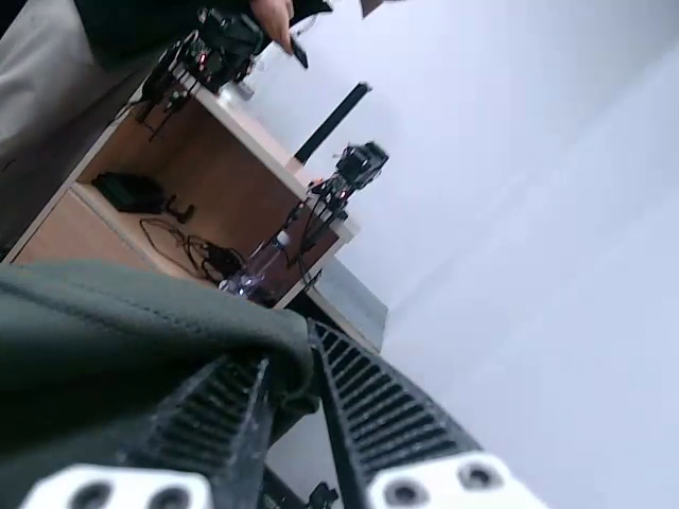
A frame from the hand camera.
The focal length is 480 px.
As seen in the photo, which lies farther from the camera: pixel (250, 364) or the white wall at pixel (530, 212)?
That's the white wall at pixel (530, 212).
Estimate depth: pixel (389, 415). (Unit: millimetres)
Roughly 95 millimetres.
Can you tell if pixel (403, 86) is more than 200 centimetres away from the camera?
no
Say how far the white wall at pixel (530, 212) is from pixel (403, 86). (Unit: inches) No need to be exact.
About 25 inches apart.
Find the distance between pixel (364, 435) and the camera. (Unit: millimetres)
Roughly 91 millimetres from the viewpoint.
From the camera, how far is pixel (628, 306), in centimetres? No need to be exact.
Its depth is about 131 centimetres.
